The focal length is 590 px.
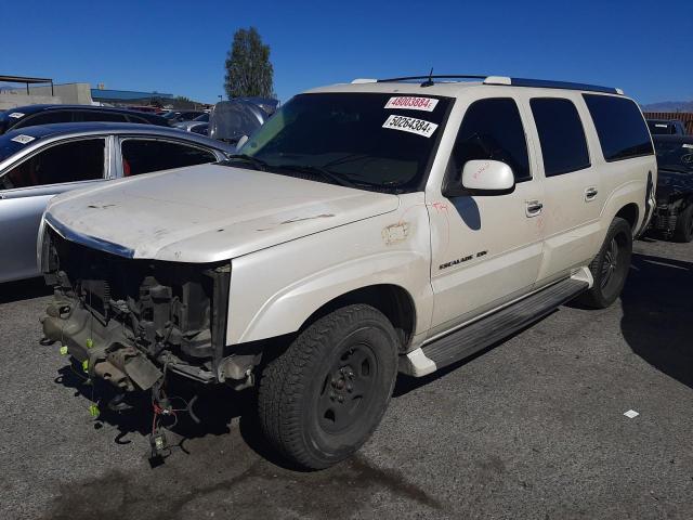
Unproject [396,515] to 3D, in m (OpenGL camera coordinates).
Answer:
(0.23, -1.17, -2.69)

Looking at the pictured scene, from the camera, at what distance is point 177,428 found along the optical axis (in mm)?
3338

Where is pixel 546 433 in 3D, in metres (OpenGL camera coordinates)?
(1.16, -1.01, -3.41)

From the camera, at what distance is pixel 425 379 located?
4062 mm

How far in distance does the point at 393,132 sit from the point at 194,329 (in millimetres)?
1705

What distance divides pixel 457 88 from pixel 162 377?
7.88 ft

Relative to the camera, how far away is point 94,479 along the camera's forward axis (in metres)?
2.87

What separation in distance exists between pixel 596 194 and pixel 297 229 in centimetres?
305

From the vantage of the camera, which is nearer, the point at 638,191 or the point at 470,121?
the point at 470,121

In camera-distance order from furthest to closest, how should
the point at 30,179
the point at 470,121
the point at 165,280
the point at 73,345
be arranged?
the point at 30,179, the point at 470,121, the point at 73,345, the point at 165,280

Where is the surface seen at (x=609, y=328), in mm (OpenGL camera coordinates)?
(2319, -607, -5172)

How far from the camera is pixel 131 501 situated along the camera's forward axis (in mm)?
2723

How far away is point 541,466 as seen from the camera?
310 centimetres

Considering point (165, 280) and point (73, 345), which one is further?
point (73, 345)

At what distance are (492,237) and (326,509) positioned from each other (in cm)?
184

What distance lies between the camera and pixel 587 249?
480 centimetres

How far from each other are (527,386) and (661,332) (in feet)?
6.23

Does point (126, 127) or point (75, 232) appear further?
point (126, 127)

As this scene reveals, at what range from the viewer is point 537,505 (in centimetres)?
279

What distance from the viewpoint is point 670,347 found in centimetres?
478

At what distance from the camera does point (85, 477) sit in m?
2.88

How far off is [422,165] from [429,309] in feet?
2.63

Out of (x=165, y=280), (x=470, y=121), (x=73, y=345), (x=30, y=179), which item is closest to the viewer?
(x=165, y=280)
